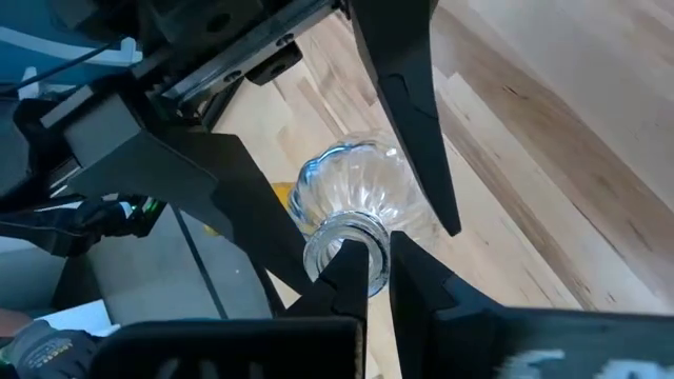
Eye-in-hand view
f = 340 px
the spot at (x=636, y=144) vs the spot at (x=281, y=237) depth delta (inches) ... 5.1
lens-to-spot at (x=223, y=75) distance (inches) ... 4.3
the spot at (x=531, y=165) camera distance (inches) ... 11.2
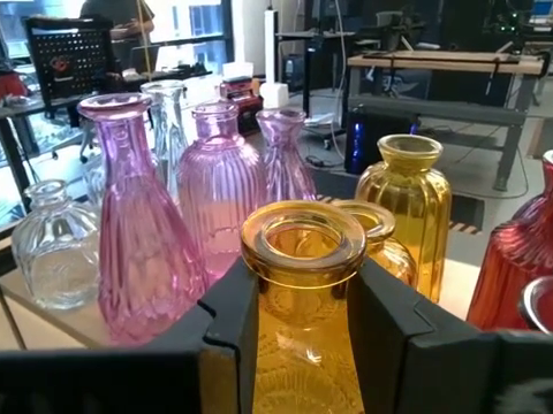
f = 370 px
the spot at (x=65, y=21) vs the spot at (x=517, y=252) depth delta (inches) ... 67.0
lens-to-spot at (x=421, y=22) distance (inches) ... 129.6
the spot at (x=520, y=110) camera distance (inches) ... 99.9
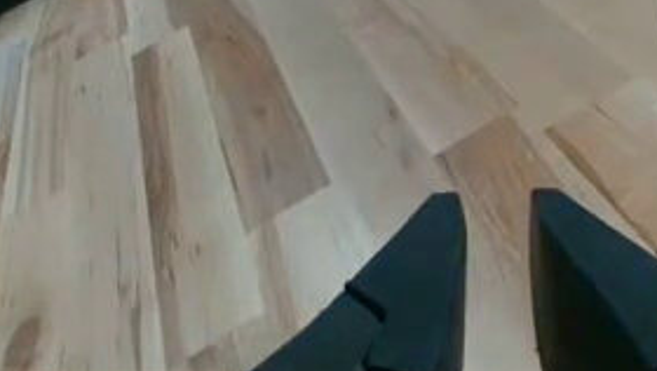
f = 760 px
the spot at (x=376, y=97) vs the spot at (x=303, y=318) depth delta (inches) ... 3.0
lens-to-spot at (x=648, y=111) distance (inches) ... 11.4
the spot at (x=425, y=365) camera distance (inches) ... 2.5
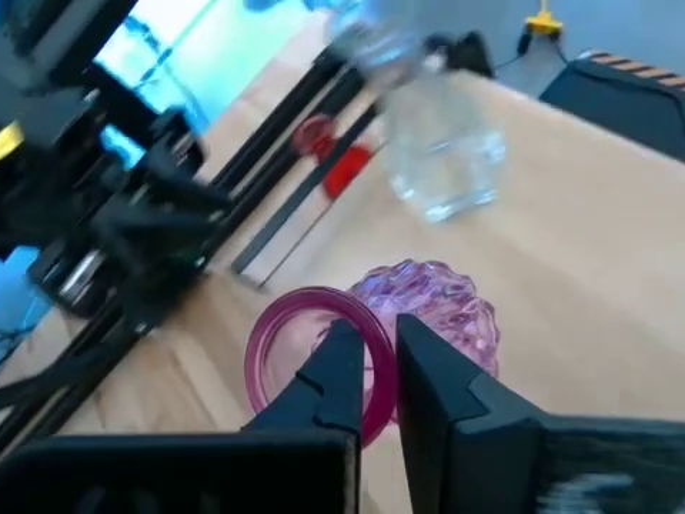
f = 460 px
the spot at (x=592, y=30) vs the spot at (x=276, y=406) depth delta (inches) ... 53.2
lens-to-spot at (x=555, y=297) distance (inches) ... 9.2
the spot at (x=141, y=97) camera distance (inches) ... 31.8
